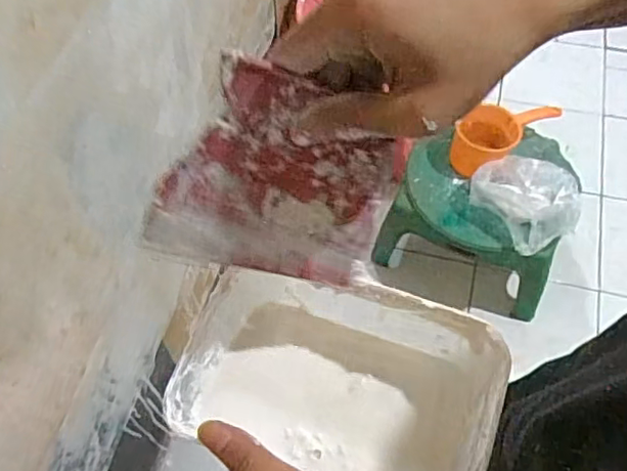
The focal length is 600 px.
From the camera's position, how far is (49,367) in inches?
31.08

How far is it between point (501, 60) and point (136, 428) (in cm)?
103.6

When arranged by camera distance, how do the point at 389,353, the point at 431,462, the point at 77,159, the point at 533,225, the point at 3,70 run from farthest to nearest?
the point at 533,225
the point at 77,159
the point at 3,70
the point at 389,353
the point at 431,462

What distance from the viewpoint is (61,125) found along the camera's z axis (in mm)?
705

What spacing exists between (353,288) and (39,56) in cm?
48.3

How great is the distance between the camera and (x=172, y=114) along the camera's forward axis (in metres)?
0.964

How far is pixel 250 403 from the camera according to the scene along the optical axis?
363 mm

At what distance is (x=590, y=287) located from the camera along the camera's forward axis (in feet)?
4.822

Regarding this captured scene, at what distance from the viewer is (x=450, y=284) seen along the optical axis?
4.845ft

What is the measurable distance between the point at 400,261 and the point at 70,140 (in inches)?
37.28

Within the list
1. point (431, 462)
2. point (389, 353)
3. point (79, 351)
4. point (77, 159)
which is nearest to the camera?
point (431, 462)

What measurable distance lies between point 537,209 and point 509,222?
0.208 feet

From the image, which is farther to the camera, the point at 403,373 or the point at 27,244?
the point at 27,244

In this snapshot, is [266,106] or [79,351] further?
[79,351]

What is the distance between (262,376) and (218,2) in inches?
34.67

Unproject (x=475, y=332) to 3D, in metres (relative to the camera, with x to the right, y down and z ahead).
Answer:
(0.090, 0.054, 0.340)

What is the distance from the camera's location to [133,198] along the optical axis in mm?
904

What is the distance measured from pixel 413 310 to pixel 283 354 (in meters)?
0.089

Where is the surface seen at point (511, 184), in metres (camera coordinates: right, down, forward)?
(0.417, -0.106, 1.281)

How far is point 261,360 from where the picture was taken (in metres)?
0.378

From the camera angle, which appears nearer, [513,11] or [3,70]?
[513,11]

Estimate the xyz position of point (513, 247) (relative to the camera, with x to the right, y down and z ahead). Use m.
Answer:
(0.416, 0.025, 1.266)

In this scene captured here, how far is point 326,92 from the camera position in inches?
11.16
